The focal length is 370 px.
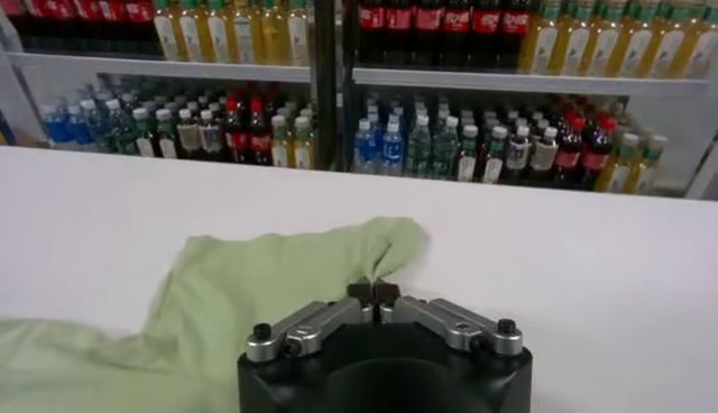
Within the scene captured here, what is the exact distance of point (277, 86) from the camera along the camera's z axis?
48.17 inches

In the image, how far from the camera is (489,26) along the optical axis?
3.032 feet

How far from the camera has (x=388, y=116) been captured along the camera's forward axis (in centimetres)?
111.4

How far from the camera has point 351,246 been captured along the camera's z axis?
271 millimetres

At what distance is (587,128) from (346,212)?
0.961 m

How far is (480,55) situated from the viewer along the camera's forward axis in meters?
0.962

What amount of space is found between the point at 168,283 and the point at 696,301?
1.088 ft

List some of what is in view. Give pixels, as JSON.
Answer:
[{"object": "cloth", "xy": [282, 281]}]

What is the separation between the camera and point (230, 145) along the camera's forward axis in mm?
1132

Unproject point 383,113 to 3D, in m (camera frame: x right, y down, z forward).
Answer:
(0.061, -0.297, 1.140)

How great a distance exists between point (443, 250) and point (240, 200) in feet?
0.586

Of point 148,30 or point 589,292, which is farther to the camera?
point 148,30

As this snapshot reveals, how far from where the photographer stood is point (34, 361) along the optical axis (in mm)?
205

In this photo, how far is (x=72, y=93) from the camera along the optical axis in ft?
4.091

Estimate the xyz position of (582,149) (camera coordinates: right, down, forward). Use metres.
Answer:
(0.593, -0.165, 0.999)

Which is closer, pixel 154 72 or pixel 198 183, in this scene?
pixel 198 183

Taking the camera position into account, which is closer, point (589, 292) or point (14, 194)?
point (589, 292)

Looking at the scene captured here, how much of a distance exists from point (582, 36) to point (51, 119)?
4.997 ft
